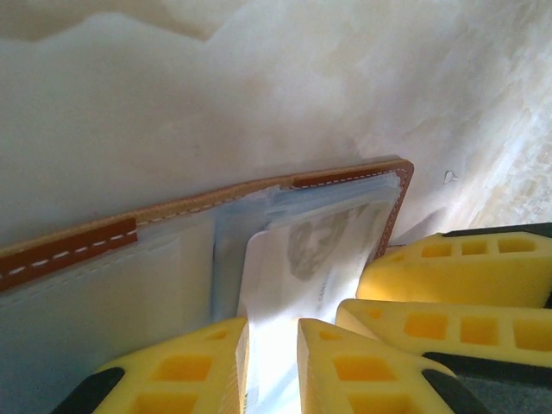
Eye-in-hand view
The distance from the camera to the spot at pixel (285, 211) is 0.085m.
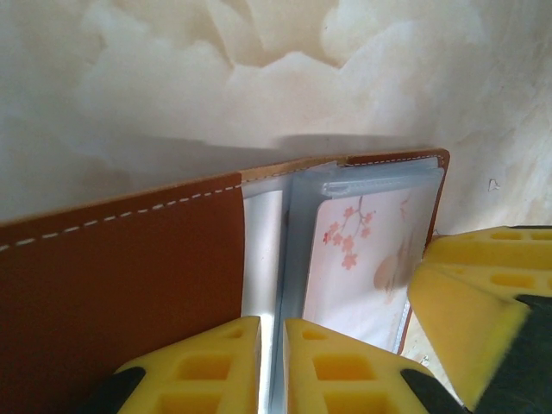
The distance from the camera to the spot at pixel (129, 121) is 0.069m.
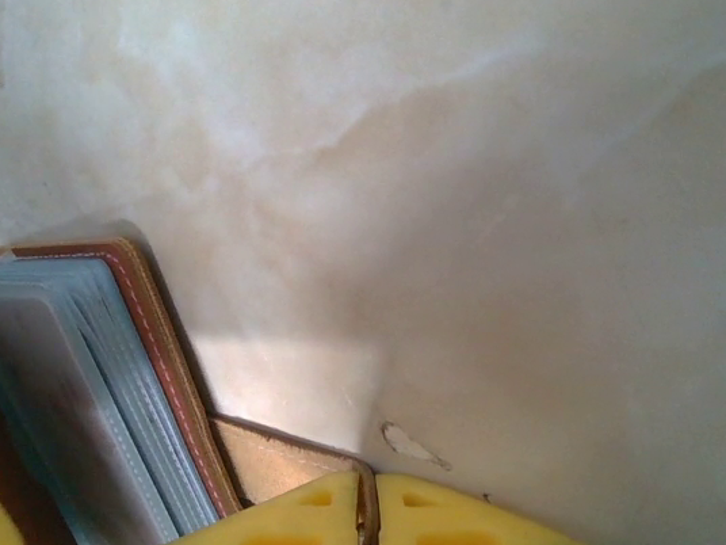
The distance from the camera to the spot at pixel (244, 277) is 0.088m.
